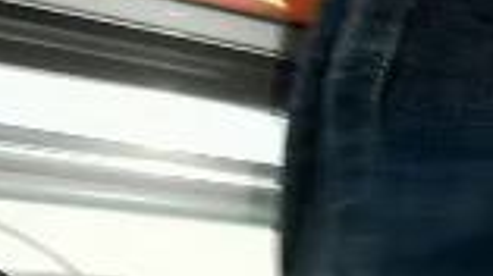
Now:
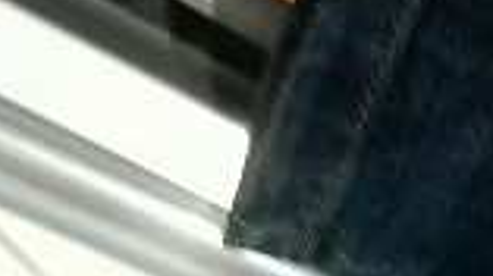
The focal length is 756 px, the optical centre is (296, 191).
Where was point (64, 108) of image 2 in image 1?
out of view
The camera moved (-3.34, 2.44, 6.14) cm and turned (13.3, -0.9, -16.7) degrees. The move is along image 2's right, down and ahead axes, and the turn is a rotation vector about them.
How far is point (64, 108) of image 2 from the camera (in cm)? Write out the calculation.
In image 1: out of view, so can't triangulate
Depth ≈ 19.4 cm
